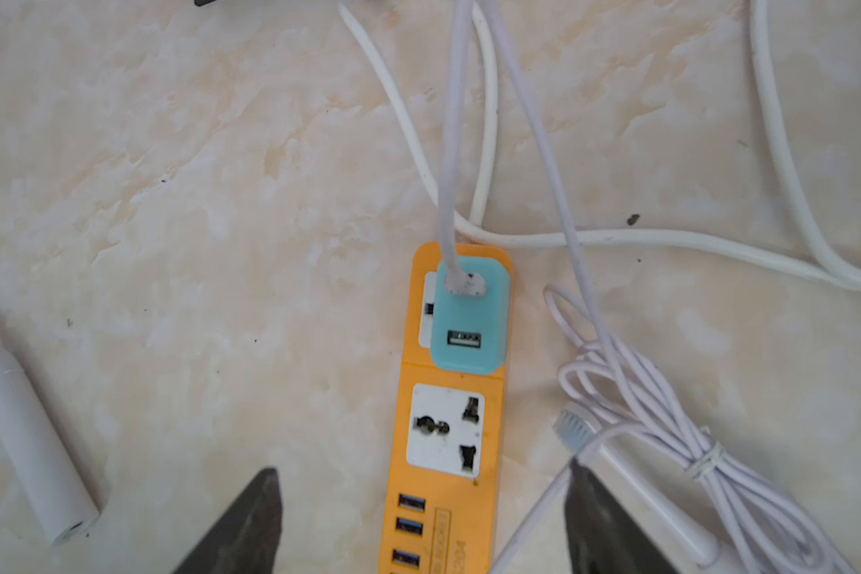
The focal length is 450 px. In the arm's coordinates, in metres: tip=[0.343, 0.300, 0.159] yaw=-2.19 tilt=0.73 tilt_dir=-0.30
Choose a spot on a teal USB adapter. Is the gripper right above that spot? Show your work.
Teal USB adapter: pixel (470, 317)
Spot straight below the gripper: (494, 422)
Error right in the picture ~ -0.003 m
Error up in the picture ~ 0.041 m
Picture right, in the arm's axes = (cos(yaw), sin(yaw)) = (cos(-2.19), sin(-2.19)) = (-0.580, -0.814)
Picture up, in the arm's axes = (-sin(yaw), cos(yaw)) = (0.814, -0.580)
Move = error right * picture right + error up * picture up = -0.003 * (-0.580, -0.814) + 0.041 * (0.814, -0.580) = (0.035, -0.021) m
Target = tip + move = (0.343, 0.300) + (0.035, -0.021) = (0.378, 0.279) m
Length of the move = sqrt(0.035**2 + (-0.021)**2) = 0.041 m
Lined up (within 0.02 m)? 0.041 >= 0.02, so no
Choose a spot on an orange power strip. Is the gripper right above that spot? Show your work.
Orange power strip: pixel (445, 449)
Spot straight below the gripper: (494, 422)
Error right in the picture ~ -0.023 m
Error up in the picture ~ -0.011 m
Picture right, in the arm's axes = (cos(yaw), sin(yaw)) = (cos(-2.19), sin(-2.19)) = (-0.580, -0.814)
Picture up, in the arm's axes = (-sin(yaw), cos(yaw)) = (0.814, -0.580)
Move = error right * picture right + error up * picture up = -0.023 * (-0.580, -0.814) + (-0.011) * (0.814, -0.580) = (0.004, 0.025) m
Target = tip + move = (0.343, 0.300) + (0.004, 0.025) = (0.347, 0.325) m
Length of the move = sqrt(0.004**2 + 0.025**2) = 0.025 m
Lined up (within 0.02 m)? 0.025 >= 0.02, so no
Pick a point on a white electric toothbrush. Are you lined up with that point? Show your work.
White electric toothbrush: pixel (21, 421)
Spot straight below the gripper: (494, 422)
Error right in the picture ~ -0.289 m
Error up in the picture ~ -0.013 m
Picture right, in the arm's axes = (cos(yaw), sin(yaw)) = (cos(-2.19), sin(-2.19)) = (-0.580, -0.814)
Picture up, in the arm's axes = (-sin(yaw), cos(yaw)) = (0.814, -0.580)
Move = error right * picture right + error up * picture up = -0.289 * (-0.580, -0.814) + (-0.013) * (0.814, -0.580) = (0.157, 0.243) m
Target = tip + move = (0.343, 0.300) + (0.157, 0.243) = (0.500, 0.543) m
Length of the move = sqrt(0.157**2 + 0.243**2) = 0.289 m
Lined up (within 0.02 m)? 0.289 >= 0.02, so no
